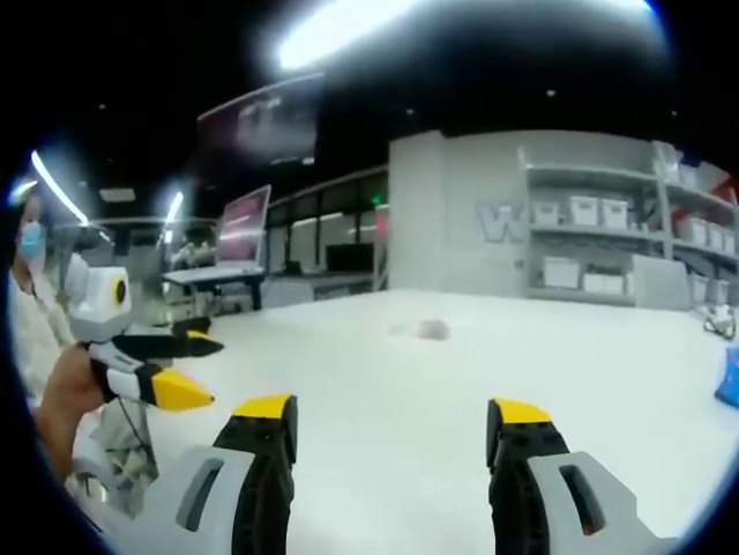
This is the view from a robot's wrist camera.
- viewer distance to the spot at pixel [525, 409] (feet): 0.3
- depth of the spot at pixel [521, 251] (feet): 8.2
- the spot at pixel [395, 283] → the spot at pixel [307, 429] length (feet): 9.5
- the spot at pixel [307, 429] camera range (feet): 0.6
